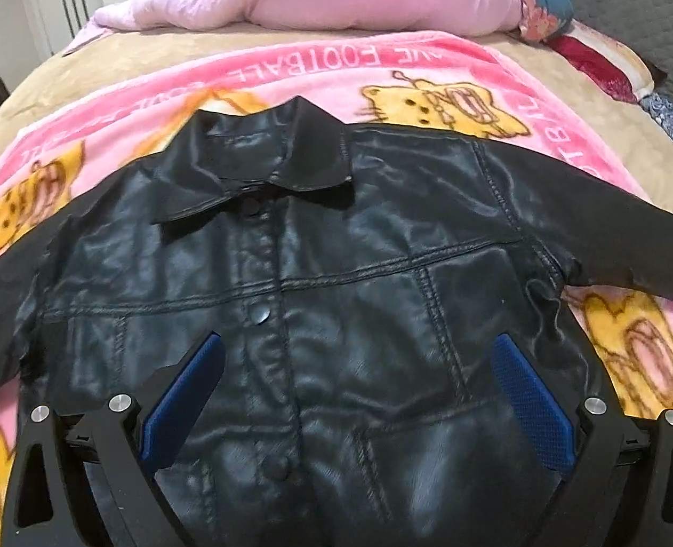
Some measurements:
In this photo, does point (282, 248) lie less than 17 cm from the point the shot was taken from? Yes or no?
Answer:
No.
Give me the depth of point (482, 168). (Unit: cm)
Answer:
Approximately 27.5 cm.
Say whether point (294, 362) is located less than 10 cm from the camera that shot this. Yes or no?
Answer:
No.
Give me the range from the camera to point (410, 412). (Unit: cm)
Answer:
Approximately 18.5 cm.
